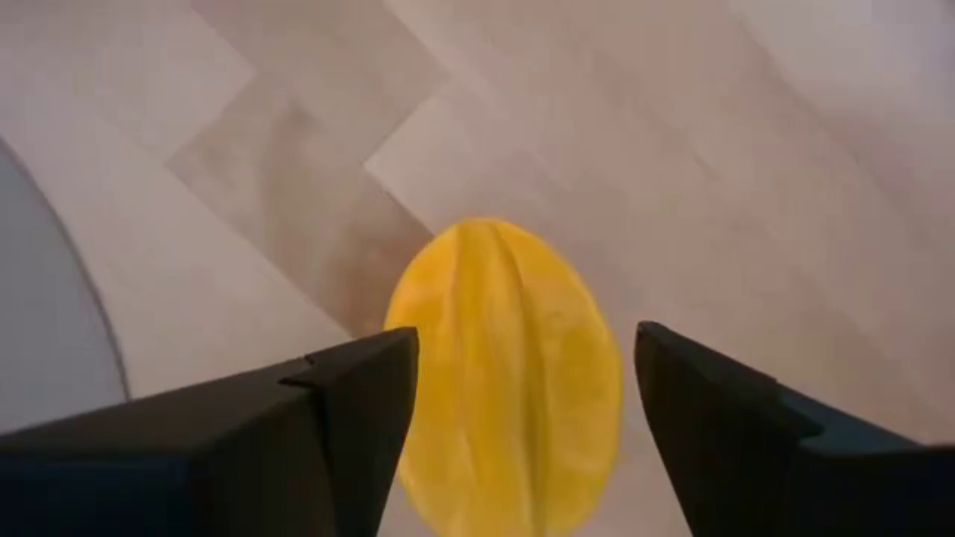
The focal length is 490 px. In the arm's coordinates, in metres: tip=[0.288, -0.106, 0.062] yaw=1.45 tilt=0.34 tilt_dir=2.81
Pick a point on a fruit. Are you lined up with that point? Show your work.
Fruit: at (500, 403)
Where the gripper would land: (511, 340)
Error right in the picture ≈ -0.003 m
Error up in the picture ≈ -0.016 m
Picture right, in the arm's axes = (cos(yaw), sin(yaw)) = (cos(1.45), sin(1.45)) = (0.121, 0.993)
Picture up, in the arm's axes = (-sin(yaw), cos(yaw)) = (-0.993, 0.121)
Move = error right × picture right + error up × picture up = -0.003 × (0.121, 0.993) + (-0.016) × (-0.993, 0.121) = (0.016, -0.005) m
Target = tip + move = (0.288, -0.106) + (0.016, -0.005) = (0.304, -0.111) m
Length of the move = √(0.016² + (-0.005)²) = 0.017 m
Lined up (within 0.02 m)? 0.017 < 0.02, so yes
